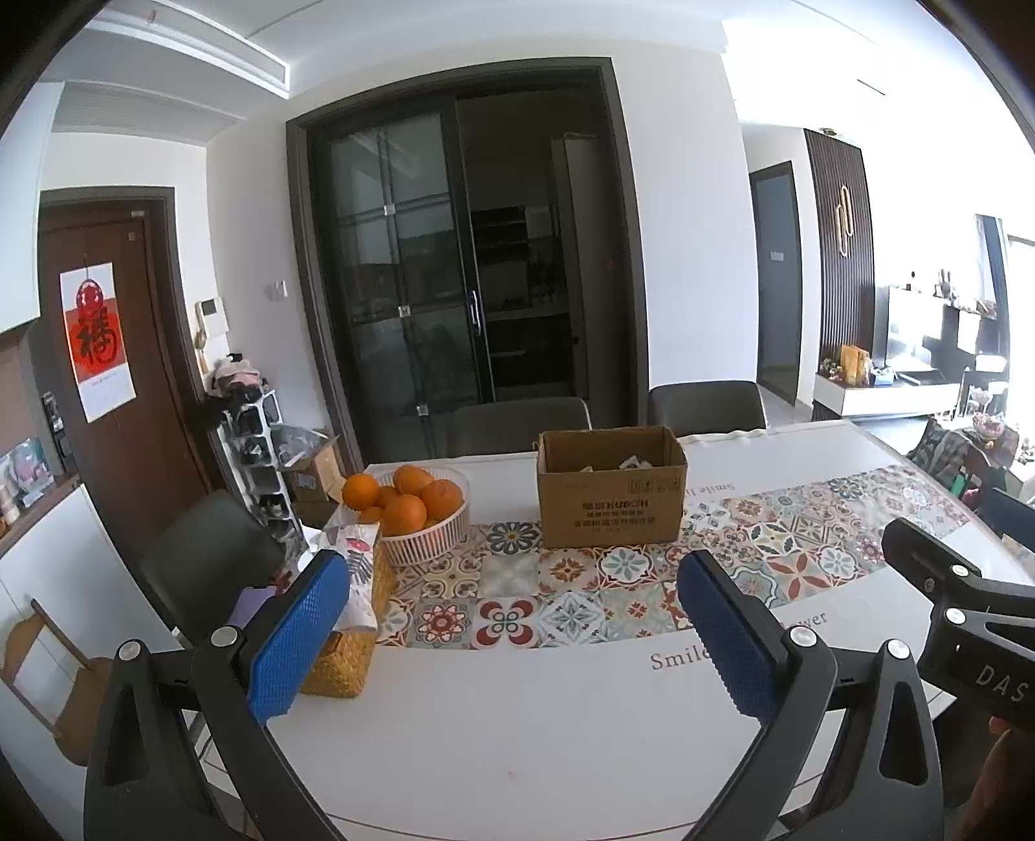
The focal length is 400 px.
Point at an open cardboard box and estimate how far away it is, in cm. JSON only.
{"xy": [612, 492], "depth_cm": 59.0}
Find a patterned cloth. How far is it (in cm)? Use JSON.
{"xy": [507, 579], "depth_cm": 60.1}
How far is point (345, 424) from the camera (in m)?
1.923
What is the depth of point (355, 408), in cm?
197.7
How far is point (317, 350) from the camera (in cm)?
173.5
